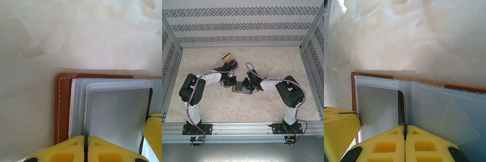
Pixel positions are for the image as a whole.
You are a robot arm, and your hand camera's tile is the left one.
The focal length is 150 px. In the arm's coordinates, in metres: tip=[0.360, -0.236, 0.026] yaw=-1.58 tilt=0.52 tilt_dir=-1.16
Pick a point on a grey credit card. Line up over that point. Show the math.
Grey credit card: pixel (117, 118)
Where the gripper would land: (79, 135)
Offset right in the image ≈ 0.031 m
Offset up in the image ≈ 0.007 m
Image right, in the arm's axes = (cos(yaw), sin(yaw)) = (cos(-1.58), sin(-1.58)) = (-0.009, -1.000)
Image up, in the arm's axes = (-sin(yaw), cos(yaw)) = (1.000, -0.009)
Move = offset right · image right + offset up · image up = 0.031 · (-0.009, -1.000) + 0.007 · (1.000, -0.009) = (0.007, -0.031) m
Target = tip + move = (0.360, -0.236) + (0.007, -0.031) = (0.367, -0.267) m
Distance to move = √(0.007² + (-0.031)²) = 0.032 m
Lined up already (within 0.02 m)? 0.032 ≥ 0.02, so no
